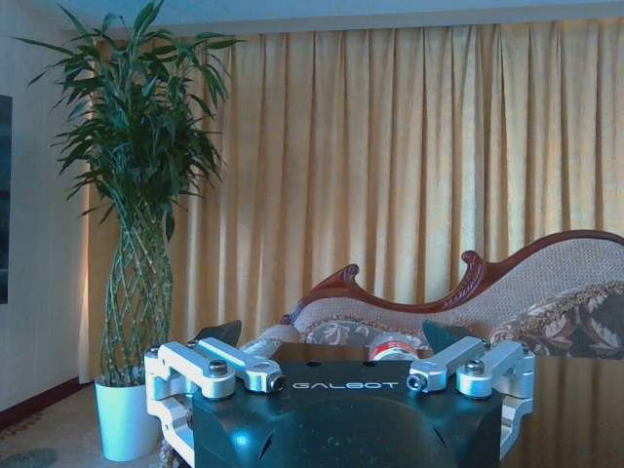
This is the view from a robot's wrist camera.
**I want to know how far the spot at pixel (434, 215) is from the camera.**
approx. 2337 millimetres

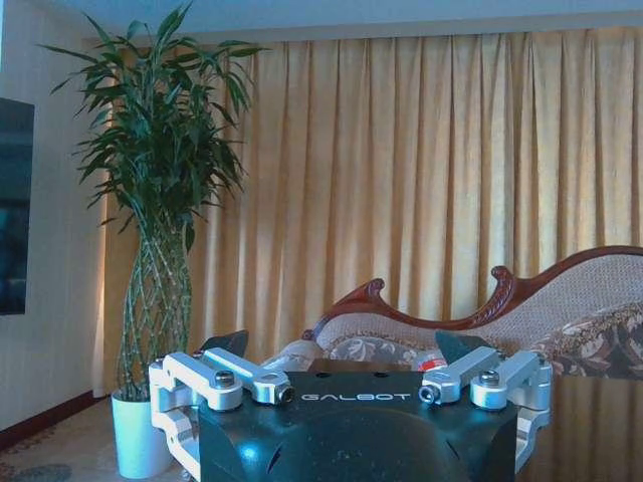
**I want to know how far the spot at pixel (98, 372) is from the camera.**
approx. 2579 millimetres

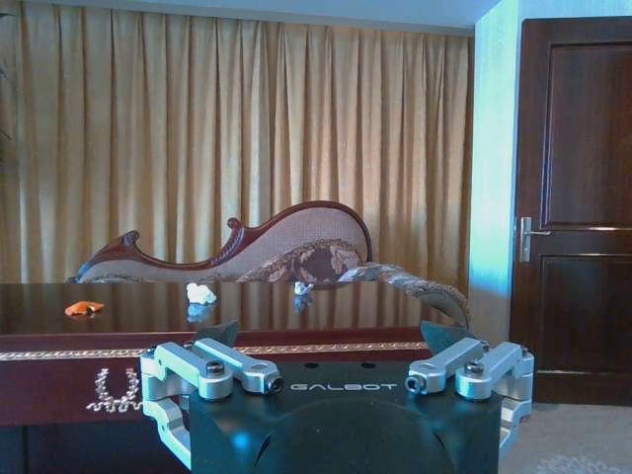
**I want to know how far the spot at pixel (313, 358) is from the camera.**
approx. 664 millimetres

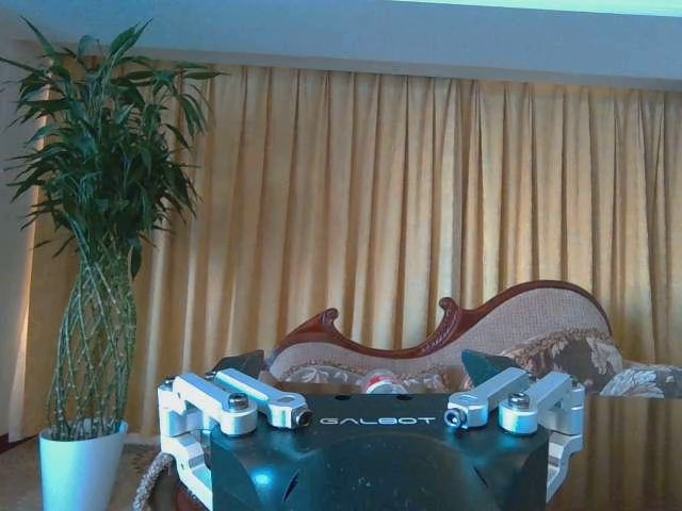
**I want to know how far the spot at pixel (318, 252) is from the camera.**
approx. 2556 millimetres

